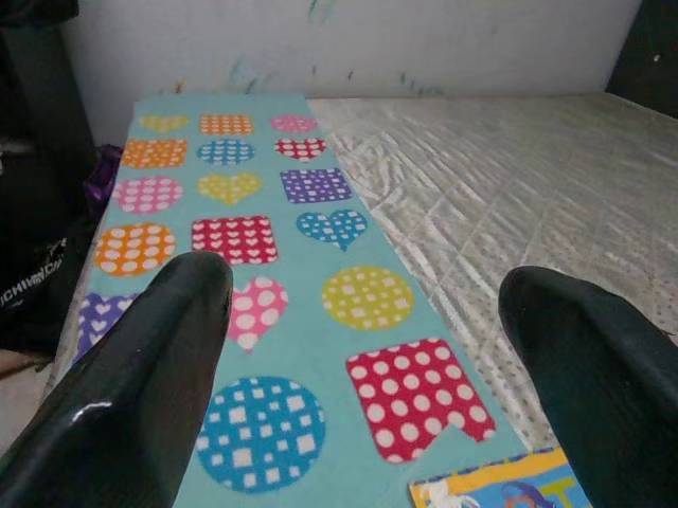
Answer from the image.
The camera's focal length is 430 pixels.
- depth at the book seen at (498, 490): 39.7 centimetres
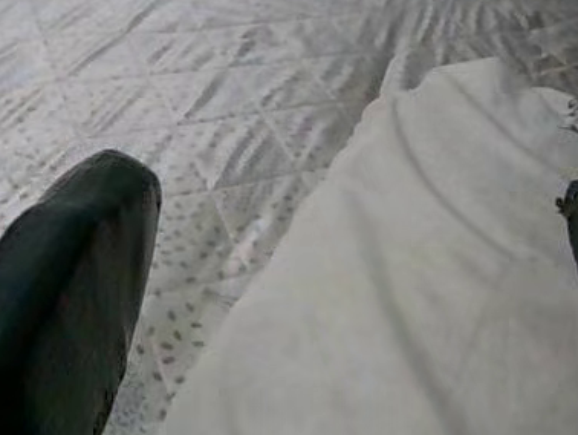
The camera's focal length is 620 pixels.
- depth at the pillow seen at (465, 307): 33.1 centimetres
